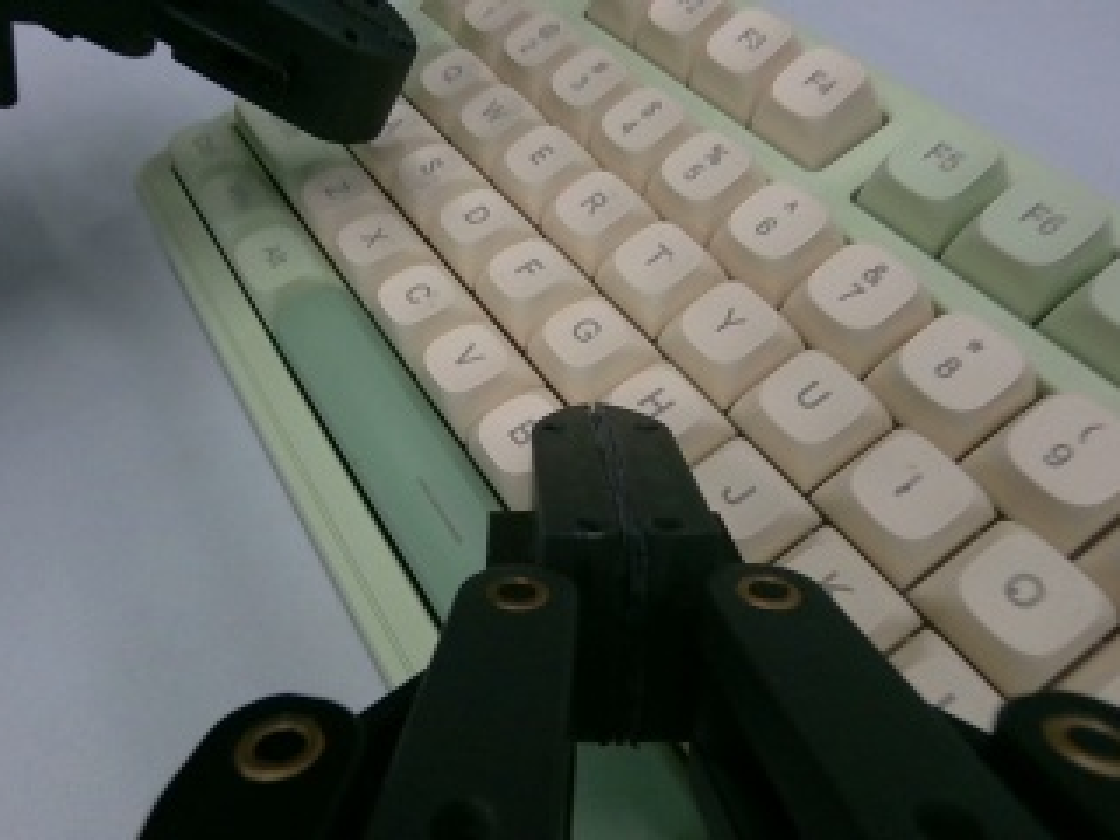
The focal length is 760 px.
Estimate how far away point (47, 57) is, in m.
0.274
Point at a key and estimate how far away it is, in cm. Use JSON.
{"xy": [1016, 603], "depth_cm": 9.7}
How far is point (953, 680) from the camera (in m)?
0.094
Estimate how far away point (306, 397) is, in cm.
14.5
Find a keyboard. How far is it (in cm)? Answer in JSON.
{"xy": [666, 218], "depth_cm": 14.5}
